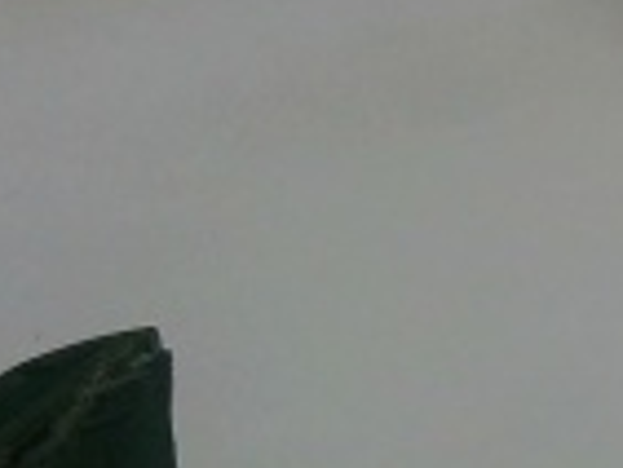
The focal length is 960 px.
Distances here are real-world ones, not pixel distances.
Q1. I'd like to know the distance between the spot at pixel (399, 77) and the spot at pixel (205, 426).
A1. 5.8 in

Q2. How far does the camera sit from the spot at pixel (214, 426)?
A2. 8.1 in

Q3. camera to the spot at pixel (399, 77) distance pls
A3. 12.3 in

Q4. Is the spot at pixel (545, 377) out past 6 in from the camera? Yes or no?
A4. yes

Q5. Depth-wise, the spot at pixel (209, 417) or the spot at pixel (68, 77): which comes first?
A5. the spot at pixel (209, 417)

